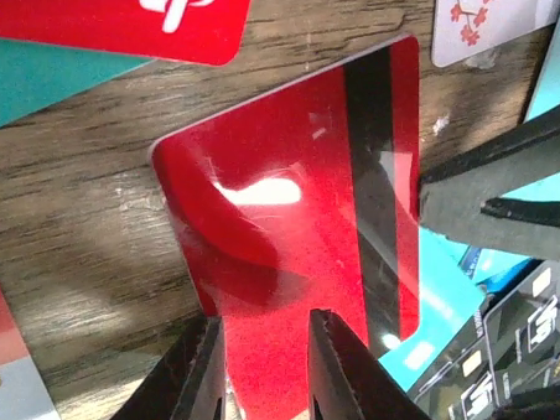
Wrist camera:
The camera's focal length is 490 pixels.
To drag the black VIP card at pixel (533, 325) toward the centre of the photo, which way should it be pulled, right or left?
left
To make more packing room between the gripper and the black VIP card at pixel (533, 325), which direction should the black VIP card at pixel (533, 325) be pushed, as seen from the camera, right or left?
right
